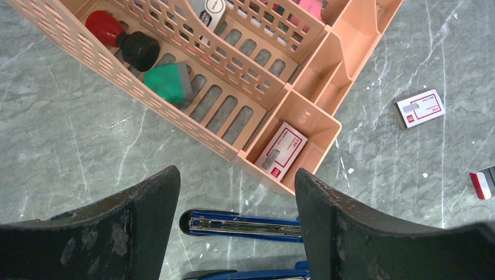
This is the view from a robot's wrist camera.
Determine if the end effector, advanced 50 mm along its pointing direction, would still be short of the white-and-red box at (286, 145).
Yes
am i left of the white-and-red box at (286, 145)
Yes
